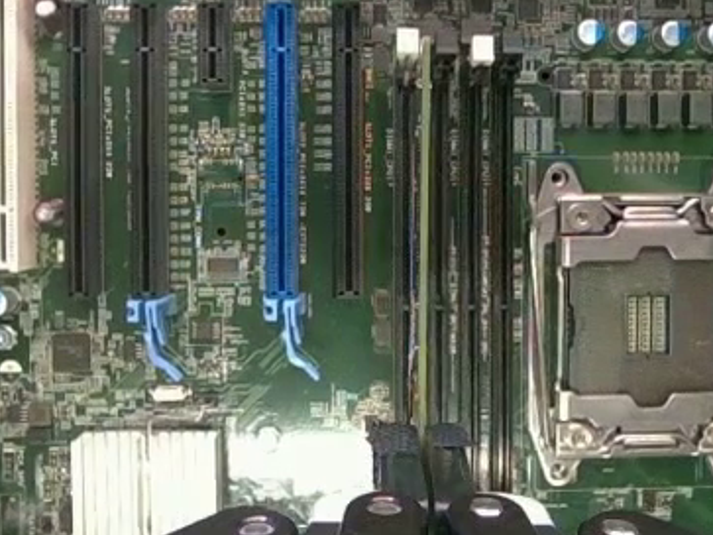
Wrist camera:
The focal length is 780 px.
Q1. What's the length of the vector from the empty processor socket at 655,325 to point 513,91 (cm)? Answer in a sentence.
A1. The straight-line distance between the empty processor socket at 655,325 and point 513,91 is 9 cm.

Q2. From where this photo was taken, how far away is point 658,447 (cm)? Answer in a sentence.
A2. The estimated depth of point 658,447 from the camera is 25 cm.

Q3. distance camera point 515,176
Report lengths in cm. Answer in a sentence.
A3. Relative to the camera, point 515,176 sits at a depth of 24 cm.

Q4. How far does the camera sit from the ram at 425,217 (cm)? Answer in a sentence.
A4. Seen from the camera, the ram at 425,217 lies at a depth of 24 cm.

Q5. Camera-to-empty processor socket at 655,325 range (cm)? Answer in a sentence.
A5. The empty processor socket at 655,325 has a depth from the camera of 25 cm.

